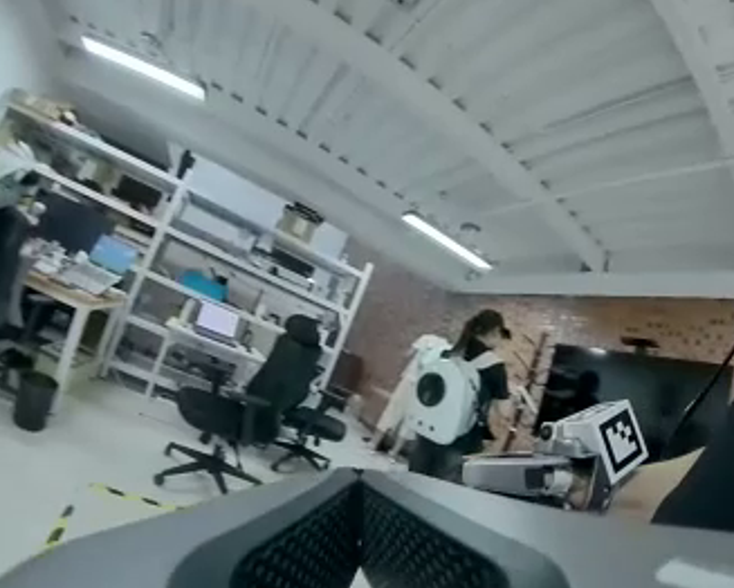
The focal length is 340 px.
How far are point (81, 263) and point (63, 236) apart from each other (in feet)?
1.071

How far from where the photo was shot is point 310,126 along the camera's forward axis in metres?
3.037

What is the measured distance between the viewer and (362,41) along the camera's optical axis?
1845 millimetres

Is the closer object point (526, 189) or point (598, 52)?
point (598, 52)

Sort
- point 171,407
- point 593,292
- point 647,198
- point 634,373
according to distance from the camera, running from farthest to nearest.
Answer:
point 593,292 → point 171,407 → point 647,198 → point 634,373

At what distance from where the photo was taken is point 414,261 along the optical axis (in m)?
4.458

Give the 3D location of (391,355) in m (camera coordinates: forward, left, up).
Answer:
(5.604, -0.416, -1.036)

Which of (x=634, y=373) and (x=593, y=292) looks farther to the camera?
(x=593, y=292)

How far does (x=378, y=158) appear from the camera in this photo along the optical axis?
317.4 centimetres

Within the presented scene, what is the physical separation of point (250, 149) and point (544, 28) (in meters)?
2.925

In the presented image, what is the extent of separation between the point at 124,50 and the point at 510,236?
159.91 inches

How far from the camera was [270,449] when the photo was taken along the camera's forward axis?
8.502ft

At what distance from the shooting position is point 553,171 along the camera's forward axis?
2.383m

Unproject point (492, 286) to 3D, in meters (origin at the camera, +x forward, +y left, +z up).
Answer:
(4.315, -1.651, 0.106)

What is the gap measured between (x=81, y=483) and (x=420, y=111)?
286.4 centimetres

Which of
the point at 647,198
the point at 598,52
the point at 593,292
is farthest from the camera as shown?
the point at 593,292

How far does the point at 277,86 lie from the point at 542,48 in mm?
2089

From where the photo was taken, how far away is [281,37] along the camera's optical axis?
2.035 m

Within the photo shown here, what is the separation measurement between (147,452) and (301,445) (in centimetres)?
123.0

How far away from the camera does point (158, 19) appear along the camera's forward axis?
2.019 m

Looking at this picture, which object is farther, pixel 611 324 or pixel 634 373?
pixel 611 324

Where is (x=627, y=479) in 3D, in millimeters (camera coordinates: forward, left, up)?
(268, -262, -184)

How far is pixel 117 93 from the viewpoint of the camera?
2.636 metres
